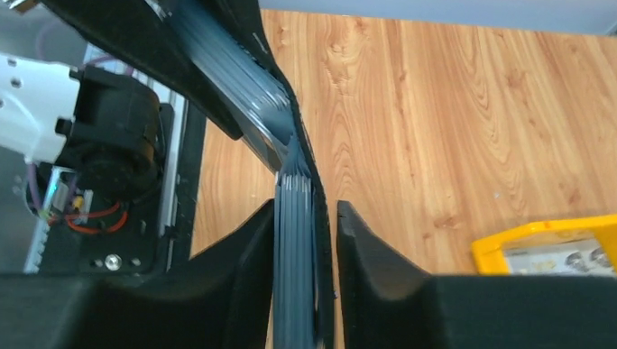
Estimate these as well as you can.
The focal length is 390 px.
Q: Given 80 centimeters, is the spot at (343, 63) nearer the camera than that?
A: Yes.
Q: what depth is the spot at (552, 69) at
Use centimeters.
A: 56.5 centimeters.
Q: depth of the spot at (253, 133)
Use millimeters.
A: 136 millimeters.
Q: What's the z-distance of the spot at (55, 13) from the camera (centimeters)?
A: 9.7 centimeters.
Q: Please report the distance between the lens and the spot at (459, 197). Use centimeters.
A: 46.2 centimeters.
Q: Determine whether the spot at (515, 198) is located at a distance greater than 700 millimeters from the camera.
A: No.
